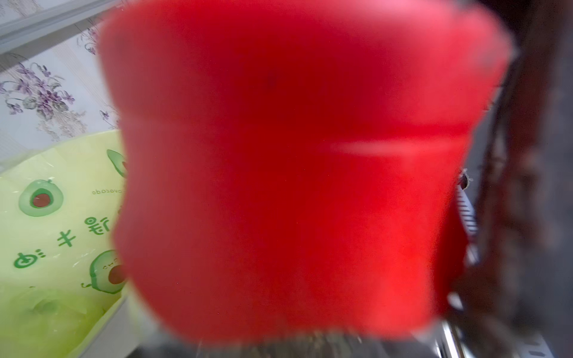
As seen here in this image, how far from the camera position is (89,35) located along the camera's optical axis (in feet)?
1.692

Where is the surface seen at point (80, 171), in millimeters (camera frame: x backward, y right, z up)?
(-261, -263, 6)

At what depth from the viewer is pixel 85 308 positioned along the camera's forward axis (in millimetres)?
271

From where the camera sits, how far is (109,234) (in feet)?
0.984

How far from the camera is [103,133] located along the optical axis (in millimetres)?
249

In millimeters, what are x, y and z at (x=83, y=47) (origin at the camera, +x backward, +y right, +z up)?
(-504, -501, 303)

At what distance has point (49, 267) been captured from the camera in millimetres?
261

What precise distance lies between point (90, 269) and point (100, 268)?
1.1 centimetres

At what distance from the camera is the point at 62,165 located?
9.90 inches

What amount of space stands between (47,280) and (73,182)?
0.394ft

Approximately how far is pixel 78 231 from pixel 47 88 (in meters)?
0.379

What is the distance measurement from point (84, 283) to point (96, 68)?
52.7cm

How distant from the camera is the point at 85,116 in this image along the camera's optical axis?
51.0 centimetres

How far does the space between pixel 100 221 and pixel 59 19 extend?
18.71 inches

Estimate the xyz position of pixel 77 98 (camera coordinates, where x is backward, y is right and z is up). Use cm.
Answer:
(-49.4, -50.6, 18.0)

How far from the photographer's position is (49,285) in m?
0.253

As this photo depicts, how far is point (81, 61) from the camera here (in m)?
0.502
